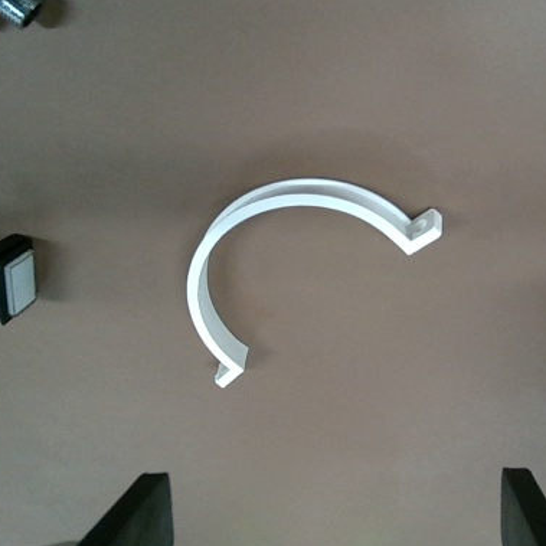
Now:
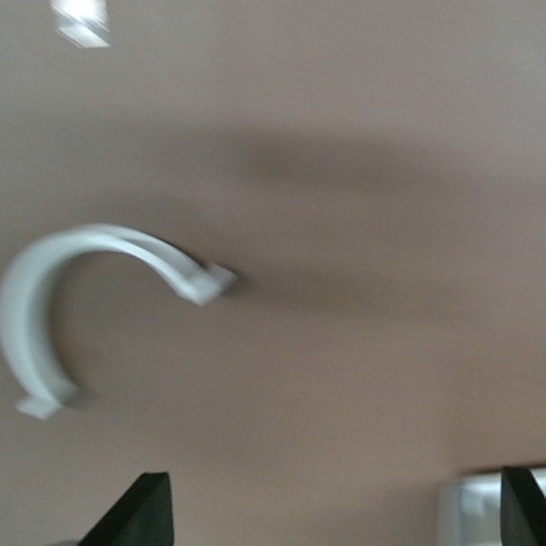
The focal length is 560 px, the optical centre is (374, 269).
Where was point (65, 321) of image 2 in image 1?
[234, 281]
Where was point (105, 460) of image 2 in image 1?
[283, 406]
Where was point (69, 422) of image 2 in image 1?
[242, 378]
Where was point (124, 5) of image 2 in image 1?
out of view
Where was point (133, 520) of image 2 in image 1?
on the gripper
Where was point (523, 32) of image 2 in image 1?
out of view
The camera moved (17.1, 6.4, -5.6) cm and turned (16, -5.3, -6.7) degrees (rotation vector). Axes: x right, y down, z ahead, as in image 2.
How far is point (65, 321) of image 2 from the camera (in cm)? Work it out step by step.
Match in image 1: (234, 281)
Lens distortion: small
Corrected for the turn = (234, 281) rotated by (-16, 5.3, 6.7) degrees = (274, 426)
Shift in x = 274 - 65 = 209 px
Pixels from centre = 274 - 374 = -100 px
Depth = (focal length * move right - pixels from centre * move ahead) / shift = (560 * 17.1 - (-100) * (-5.6)) / 209 = (9576 - 560) / 209 = 9016 / 209 = 43.1 cm
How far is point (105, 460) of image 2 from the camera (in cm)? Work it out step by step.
Match in image 1: (283, 406)
Lens distortion: small
Corrected for the turn = (283, 406) rotated by (-16, 5.3, 6.7) degrees = (302, 575)
Shift in x = 302 - 105 = 197 px
Pixels from centre = 302 - 374 = -72 px
Depth = (focal length * move right - pixels from centre * move ahead) / shift = (560 * 17.1 - (-72) * (-5.6)) / 197 = (9576 - 403.2) / 197 = 9172.8 / 197 = 46.6 cm
